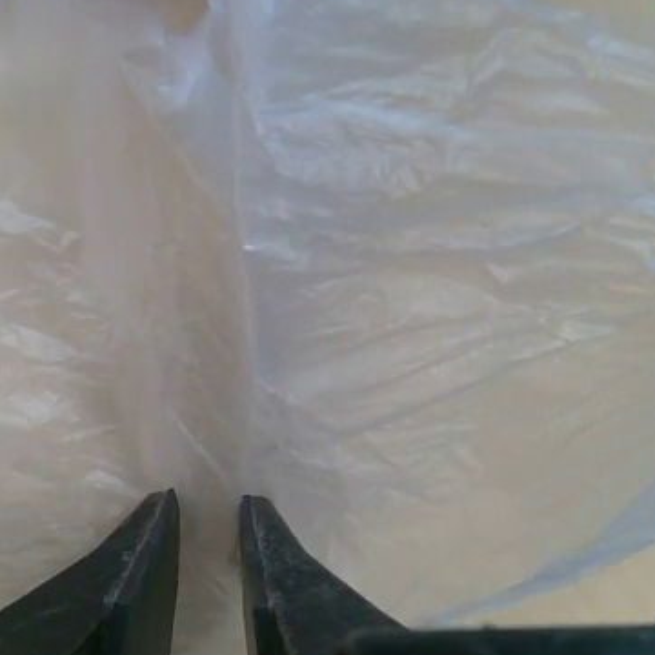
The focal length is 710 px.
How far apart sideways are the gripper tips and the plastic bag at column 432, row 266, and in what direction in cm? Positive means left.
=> -5.6
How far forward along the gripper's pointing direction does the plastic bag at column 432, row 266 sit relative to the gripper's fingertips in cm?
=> 5.4
